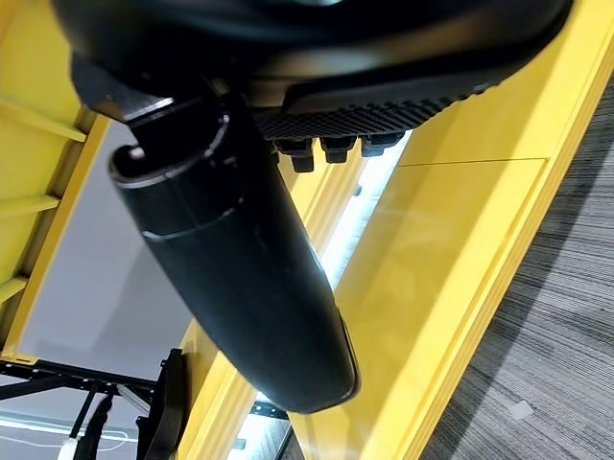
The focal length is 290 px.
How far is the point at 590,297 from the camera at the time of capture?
1.864 feet

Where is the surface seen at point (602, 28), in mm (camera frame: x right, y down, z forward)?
(578, -405, 538)

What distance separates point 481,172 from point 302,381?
0.718 m

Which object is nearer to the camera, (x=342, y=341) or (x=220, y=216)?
(x=220, y=216)

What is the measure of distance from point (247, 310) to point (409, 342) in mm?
646

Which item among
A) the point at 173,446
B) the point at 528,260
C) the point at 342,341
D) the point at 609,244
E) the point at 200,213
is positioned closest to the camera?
the point at 200,213

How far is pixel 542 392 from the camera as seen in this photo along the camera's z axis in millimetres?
572

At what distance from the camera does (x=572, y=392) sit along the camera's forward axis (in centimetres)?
53.4

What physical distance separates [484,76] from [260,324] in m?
0.074

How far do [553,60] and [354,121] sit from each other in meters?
0.823

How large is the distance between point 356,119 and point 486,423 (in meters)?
0.808

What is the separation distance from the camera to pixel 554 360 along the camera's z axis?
57.7 centimetres

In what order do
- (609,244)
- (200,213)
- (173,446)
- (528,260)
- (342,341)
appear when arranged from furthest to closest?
(528,260)
(609,244)
(173,446)
(342,341)
(200,213)

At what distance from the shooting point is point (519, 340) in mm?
641

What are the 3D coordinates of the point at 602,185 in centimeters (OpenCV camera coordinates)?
(64.8, -11.2, 62.3)

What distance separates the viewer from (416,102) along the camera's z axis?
0.212ft

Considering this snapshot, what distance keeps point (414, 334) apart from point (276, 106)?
2.169 feet

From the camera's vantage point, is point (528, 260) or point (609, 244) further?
point (528, 260)

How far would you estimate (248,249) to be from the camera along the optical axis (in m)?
0.067

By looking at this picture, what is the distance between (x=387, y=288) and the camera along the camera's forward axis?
2.464 ft

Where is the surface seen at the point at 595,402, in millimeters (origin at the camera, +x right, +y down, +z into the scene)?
(517, 297, 500)

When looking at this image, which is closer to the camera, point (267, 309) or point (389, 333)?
point (267, 309)

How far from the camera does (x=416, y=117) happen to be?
73mm
